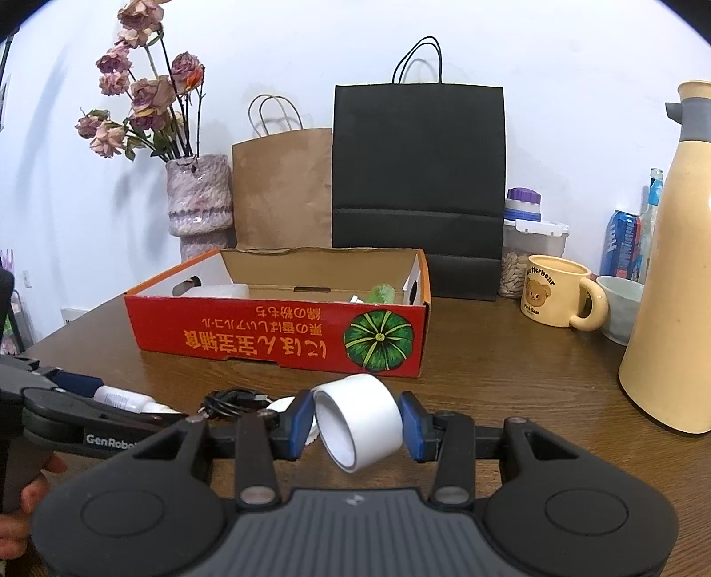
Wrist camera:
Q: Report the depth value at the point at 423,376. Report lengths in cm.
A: approx. 29.6cm
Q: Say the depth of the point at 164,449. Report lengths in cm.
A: approx. 7.3cm
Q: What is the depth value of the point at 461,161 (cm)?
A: approx. 40.7cm
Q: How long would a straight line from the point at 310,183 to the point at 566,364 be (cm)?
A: approx. 46.0cm
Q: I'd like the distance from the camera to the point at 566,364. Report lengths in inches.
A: approx. 11.8in
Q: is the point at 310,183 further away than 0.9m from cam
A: no
